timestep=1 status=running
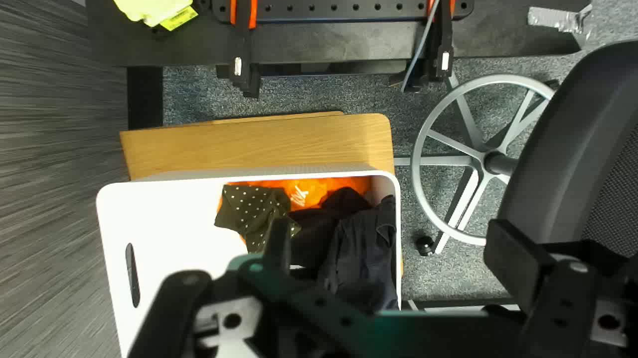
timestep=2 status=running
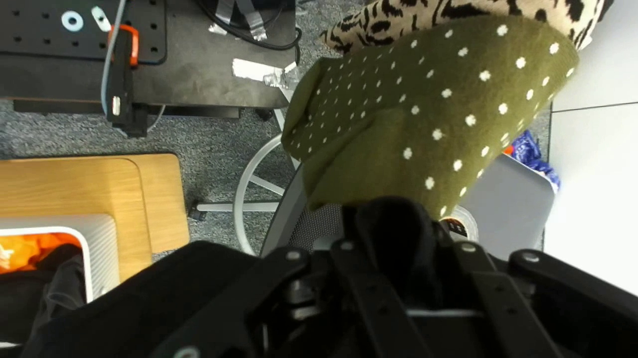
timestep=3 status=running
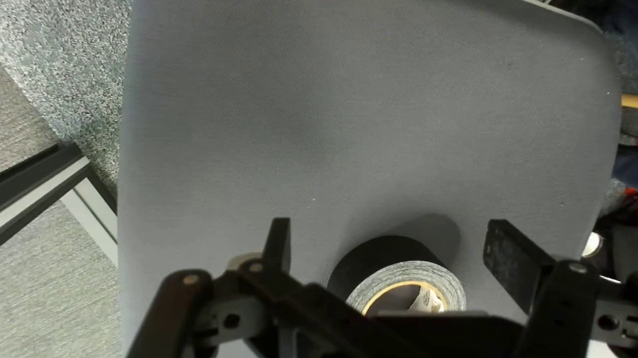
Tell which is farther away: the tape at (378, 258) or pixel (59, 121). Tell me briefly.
The more distant is pixel (59, 121).

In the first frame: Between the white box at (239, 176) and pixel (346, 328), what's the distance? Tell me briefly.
Around 399 mm, point to point.

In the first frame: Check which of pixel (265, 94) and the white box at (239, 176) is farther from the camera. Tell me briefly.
Pixel (265, 94) sits farther back.

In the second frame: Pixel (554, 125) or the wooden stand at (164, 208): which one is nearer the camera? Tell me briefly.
The nearer one is the wooden stand at (164, 208).

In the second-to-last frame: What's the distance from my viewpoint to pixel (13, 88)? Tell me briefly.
It's roughly 381 mm from the lens.

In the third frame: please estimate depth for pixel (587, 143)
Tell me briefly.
Somewhere near 340 mm.

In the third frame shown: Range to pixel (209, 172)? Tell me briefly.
I'd say 296 mm.

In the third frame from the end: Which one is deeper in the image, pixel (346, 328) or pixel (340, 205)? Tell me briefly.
Pixel (340, 205) sits farther back.

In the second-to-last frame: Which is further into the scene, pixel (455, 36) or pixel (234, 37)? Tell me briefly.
Pixel (234, 37) sits farther back.

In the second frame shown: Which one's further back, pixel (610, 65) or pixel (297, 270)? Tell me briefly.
pixel (610, 65)

